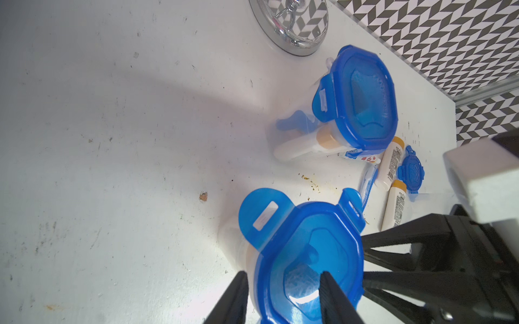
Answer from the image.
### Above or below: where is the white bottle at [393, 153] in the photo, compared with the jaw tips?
above

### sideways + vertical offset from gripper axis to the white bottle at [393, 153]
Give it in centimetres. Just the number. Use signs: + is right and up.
[25.2, -5.1]

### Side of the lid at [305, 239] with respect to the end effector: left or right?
right

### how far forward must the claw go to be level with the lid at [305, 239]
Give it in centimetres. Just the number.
2.7

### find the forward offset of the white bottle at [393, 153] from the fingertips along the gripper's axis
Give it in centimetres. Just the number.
30.6

